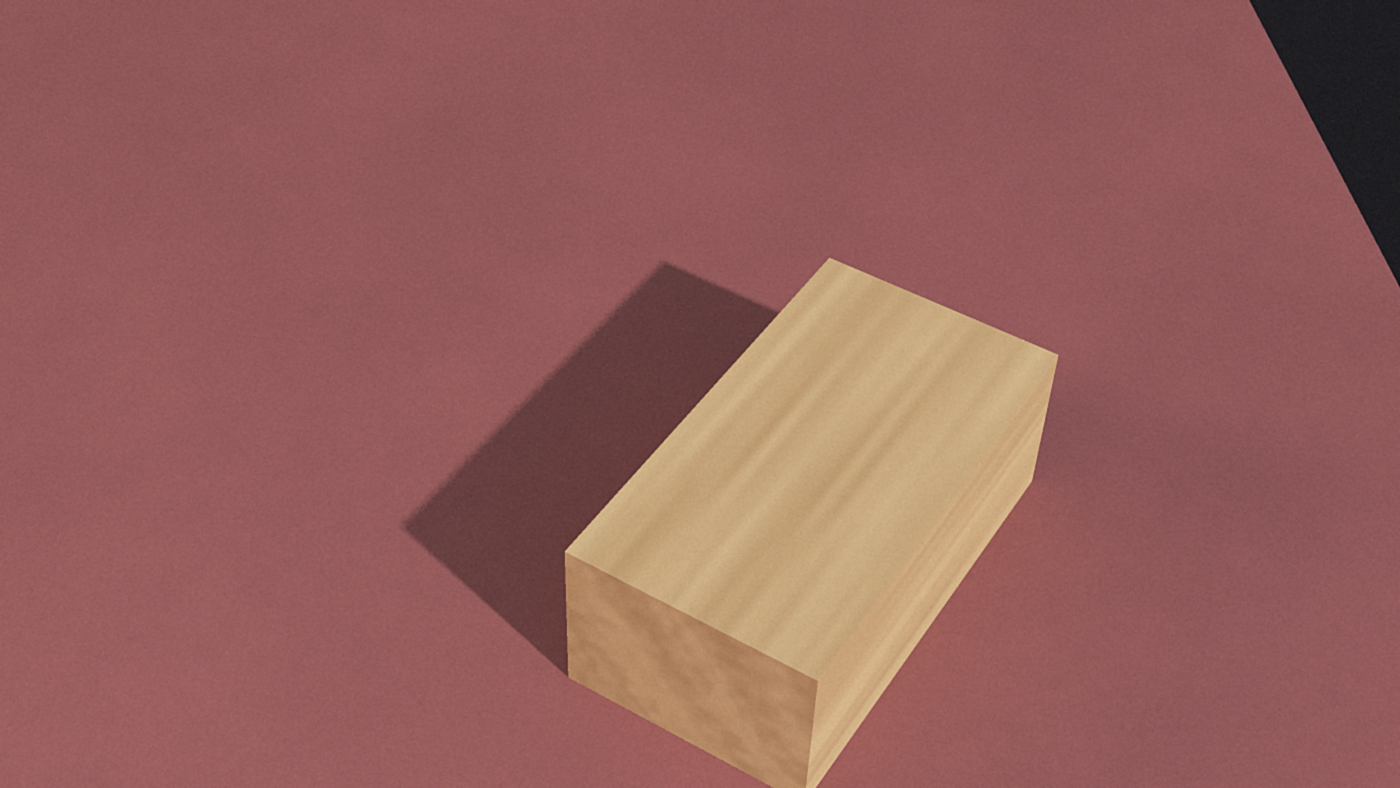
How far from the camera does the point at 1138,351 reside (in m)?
0.31

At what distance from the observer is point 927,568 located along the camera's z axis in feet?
0.85

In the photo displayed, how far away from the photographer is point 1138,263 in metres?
0.33

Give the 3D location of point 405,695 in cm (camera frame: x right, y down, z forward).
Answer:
(-3.8, 3.9, 26.4)

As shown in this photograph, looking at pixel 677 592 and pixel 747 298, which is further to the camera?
pixel 747 298

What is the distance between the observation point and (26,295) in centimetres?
31.6

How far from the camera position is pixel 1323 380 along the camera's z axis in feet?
1.02

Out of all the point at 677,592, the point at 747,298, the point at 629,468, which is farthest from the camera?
the point at 747,298

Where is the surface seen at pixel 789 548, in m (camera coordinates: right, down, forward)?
(0.011, 0.019, 0.250)

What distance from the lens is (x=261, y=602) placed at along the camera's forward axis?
27.4cm

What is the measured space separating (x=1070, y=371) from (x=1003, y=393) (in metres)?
0.04

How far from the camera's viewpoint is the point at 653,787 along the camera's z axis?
25.5cm

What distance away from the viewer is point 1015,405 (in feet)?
0.88

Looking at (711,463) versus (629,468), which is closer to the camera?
(711,463)

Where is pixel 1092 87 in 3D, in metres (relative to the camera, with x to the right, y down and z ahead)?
(0.069, -0.054, 0.362)

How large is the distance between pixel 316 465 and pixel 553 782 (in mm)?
64

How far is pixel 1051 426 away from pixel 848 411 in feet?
0.15

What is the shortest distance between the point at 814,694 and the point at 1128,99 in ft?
0.53

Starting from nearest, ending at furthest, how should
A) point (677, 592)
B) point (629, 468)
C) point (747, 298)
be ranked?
1. point (677, 592)
2. point (629, 468)
3. point (747, 298)

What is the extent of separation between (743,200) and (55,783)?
0.475 ft

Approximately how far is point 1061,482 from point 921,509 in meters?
0.04

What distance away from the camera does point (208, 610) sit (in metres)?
0.27
